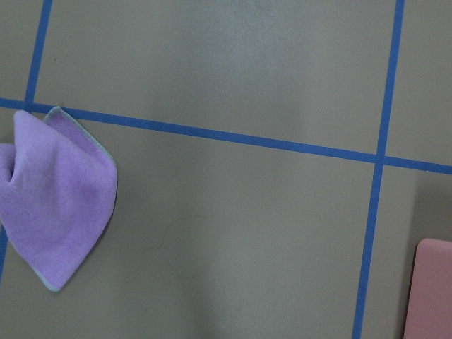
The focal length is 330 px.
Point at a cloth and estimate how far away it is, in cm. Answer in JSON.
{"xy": [58, 176], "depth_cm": 31.5}
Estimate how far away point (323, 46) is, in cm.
37.4
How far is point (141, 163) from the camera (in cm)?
36.3
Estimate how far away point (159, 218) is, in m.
0.36
